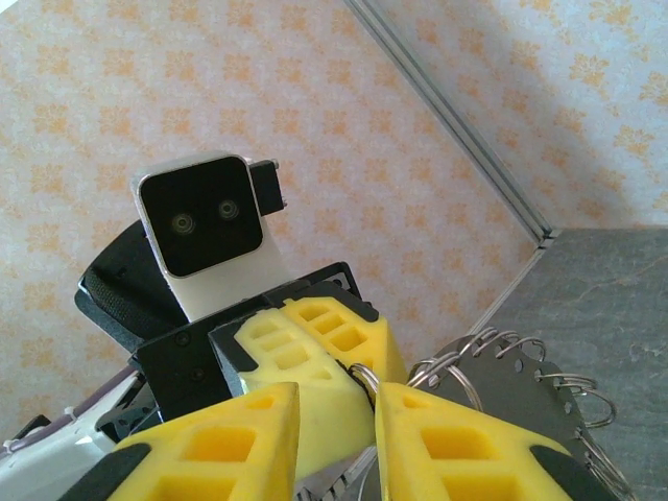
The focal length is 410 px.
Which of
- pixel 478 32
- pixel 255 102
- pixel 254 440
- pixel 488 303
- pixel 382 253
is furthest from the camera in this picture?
pixel 488 303

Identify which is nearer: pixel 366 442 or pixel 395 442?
pixel 395 442

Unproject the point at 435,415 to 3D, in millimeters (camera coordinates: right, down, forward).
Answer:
(18, 30, 73)

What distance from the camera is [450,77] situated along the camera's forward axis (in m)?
0.76

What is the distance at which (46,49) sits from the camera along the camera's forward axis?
639 millimetres

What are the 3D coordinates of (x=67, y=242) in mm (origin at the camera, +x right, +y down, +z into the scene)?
(-443, -7, 662)

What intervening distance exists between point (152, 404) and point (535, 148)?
28.73 inches

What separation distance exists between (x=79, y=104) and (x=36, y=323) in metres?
0.36

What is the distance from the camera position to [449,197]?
84.5cm

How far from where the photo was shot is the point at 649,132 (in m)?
0.55

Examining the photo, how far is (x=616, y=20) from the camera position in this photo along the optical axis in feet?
1.57

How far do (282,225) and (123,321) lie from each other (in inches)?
21.07

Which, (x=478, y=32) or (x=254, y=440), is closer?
(x=254, y=440)

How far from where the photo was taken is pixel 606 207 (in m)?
0.71

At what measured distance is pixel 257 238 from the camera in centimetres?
17.2

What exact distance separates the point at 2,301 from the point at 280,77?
0.59 metres

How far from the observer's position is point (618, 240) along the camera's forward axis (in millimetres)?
686
